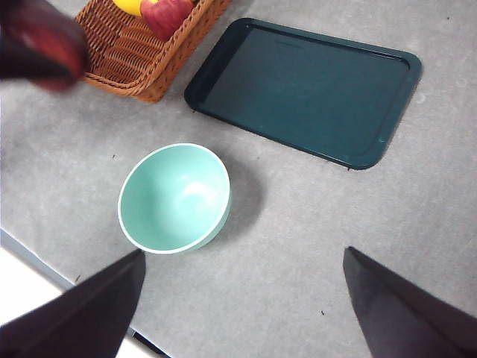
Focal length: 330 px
longest side of the dark green tray seen at (326, 96):
26.9 centimetres
the teal bowl seen at (174, 197) depth (from camera):
39.9 centimetres
the dark green tray seen at (326, 96) to the teal bowl seen at (174, 197) dist:
21.9 centimetres
